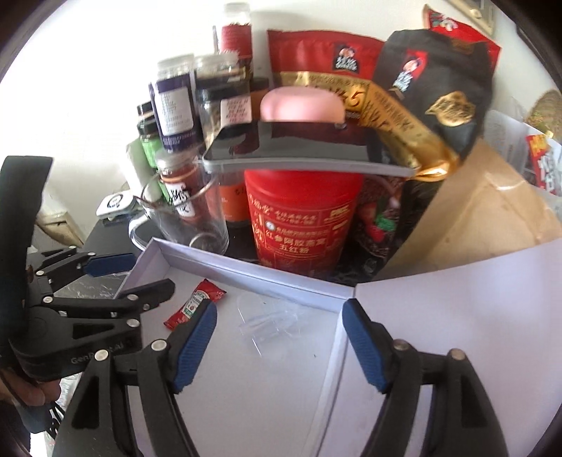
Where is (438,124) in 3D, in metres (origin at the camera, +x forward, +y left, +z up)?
(0.109, -0.117, 0.087)

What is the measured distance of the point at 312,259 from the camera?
0.210 m

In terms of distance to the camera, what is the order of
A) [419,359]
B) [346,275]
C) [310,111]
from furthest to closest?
[346,275] → [310,111] → [419,359]

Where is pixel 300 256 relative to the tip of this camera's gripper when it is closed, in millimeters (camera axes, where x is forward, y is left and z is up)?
(77, -19, 24)

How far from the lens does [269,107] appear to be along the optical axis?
22.1 centimetres

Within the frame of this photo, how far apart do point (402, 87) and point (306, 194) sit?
15.9 centimetres

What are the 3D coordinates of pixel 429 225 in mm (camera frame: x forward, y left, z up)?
(163, -136, 16)

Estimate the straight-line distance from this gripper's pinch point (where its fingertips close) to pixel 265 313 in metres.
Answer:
0.115

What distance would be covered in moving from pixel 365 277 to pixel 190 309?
218 millimetres

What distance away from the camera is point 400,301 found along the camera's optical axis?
0.150m

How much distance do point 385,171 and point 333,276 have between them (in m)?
0.163

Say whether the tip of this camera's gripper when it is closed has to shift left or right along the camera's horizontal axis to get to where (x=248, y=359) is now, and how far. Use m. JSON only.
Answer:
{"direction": "left", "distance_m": 0.033}

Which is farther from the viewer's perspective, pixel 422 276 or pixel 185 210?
pixel 185 210

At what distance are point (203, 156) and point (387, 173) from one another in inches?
4.86

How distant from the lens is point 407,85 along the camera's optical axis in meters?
0.139

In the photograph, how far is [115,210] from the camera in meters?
0.341

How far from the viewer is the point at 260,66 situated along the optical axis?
28.9 cm

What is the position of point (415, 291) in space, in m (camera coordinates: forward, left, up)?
(0.147, -0.109, -0.039)

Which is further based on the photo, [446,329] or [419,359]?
[446,329]

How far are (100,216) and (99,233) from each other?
0.039 meters

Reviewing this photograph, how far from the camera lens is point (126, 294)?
8.4 centimetres

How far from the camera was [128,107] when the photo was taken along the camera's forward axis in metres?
0.325

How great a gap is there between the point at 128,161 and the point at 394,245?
415 millimetres

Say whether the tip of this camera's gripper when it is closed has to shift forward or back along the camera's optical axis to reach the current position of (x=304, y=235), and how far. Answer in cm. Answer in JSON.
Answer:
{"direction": "forward", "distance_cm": 5.4}

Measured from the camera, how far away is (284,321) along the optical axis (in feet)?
0.748

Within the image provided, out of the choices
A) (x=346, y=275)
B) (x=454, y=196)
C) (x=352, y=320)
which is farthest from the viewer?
(x=346, y=275)
